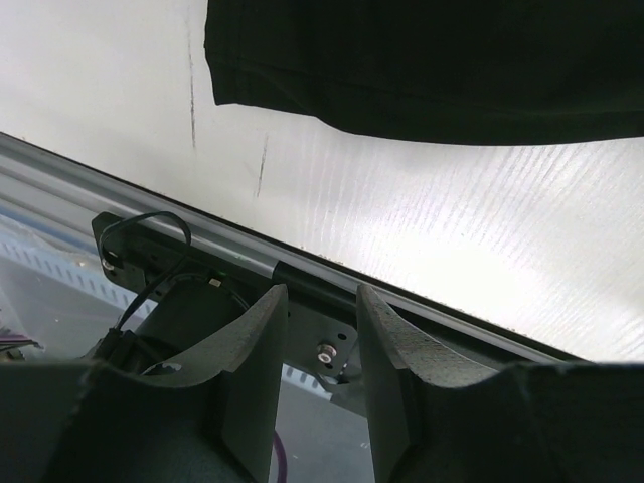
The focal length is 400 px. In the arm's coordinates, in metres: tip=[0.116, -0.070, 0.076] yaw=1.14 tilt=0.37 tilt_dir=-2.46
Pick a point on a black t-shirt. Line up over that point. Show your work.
Black t-shirt: at (453, 70)
Where the gripper would land: (357, 200)
Error right in the picture ≈ 0.034 m
Error up in the picture ≈ 0.068 m
Picture right, in the arm's axes = (cos(yaw), sin(yaw)) = (cos(1.14), sin(1.14)) = (0.418, 0.909)
Picture up, in the arm's axes = (-sin(yaw), cos(yaw)) = (-0.909, 0.418)
Move = error right × picture right + error up × picture up = 0.034 × (0.418, 0.909) + 0.068 × (-0.909, 0.418) = (-0.048, 0.059) m
Target = tip + move = (0.116, -0.070) + (-0.048, 0.059) = (0.068, -0.011) m
Distance to move = √((-0.048)² + 0.059²) = 0.076 m
Lined up already (within 0.02 m)? 0.076 ≥ 0.02, so no
